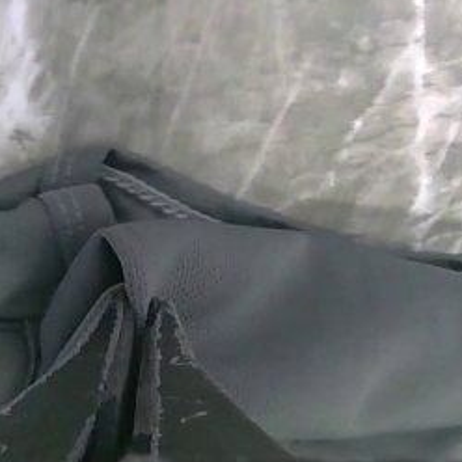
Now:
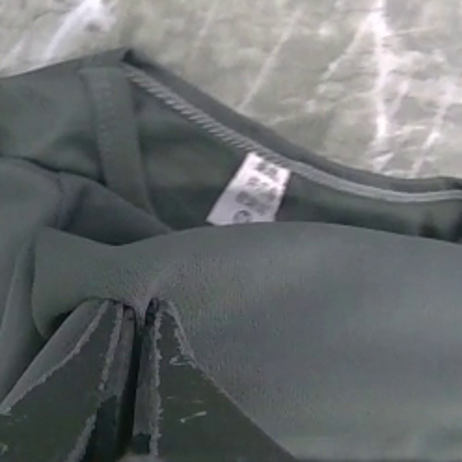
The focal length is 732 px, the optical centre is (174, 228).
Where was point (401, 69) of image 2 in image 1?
[448, 111]
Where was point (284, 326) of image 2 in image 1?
out of view
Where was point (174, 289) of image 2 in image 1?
moved
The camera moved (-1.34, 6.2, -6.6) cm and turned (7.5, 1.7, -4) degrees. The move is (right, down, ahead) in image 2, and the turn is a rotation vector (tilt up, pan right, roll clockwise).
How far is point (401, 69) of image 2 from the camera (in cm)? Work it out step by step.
Match in image 1: (448, 111)
Lens distortion: small
Without the rotation = (448, 111) rotated by (-7.5, -1.7, 4) degrees = (425, 227)
Disparity in y = 227 - 69 = 158 px
Pixels from centre = 227 - 228 = -1 px
Depth = (focal length * move down - pixels from centre * move ahead) / disparity = (732 * 6.2 - (-1) * (-6.6)) / 158 = (4538.4 - 6.6) / 158 = 4531.8 / 158 = 28.7 cm
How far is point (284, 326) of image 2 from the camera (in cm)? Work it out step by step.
Match in image 1: out of view, so can't triangulate
Depth ≈ 19.8 cm
